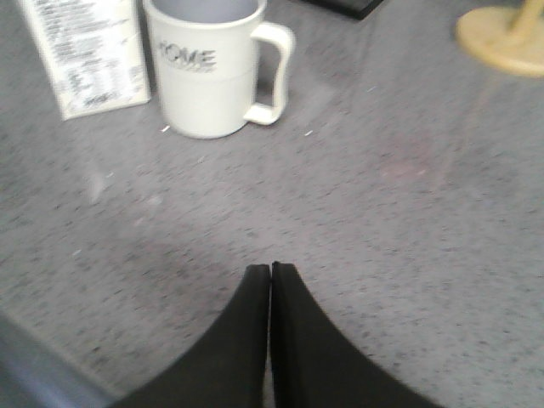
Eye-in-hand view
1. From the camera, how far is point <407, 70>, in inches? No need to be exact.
It's roughly 17 in from the lens.
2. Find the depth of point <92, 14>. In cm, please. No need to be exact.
Roughly 29 cm from the viewpoint.
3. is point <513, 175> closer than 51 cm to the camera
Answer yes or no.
Yes.
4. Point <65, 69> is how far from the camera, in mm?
315 mm, roughly.
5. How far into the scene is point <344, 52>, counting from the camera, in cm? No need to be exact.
That's 45 cm.
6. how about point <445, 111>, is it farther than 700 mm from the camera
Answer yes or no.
No.
